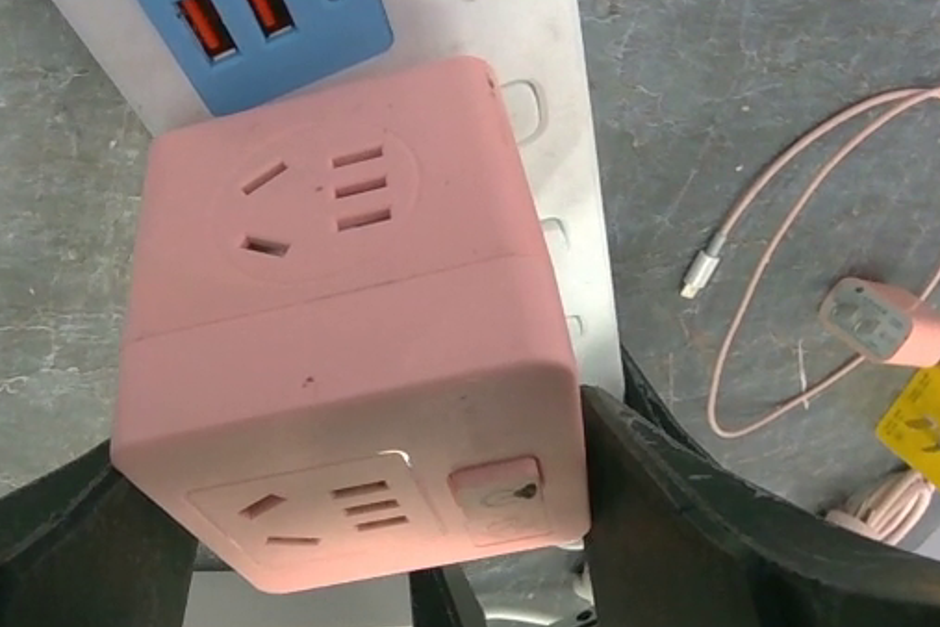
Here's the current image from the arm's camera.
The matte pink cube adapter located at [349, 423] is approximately 5.9 centimetres in width.
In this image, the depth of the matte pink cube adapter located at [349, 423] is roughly 10.1 centimetres.
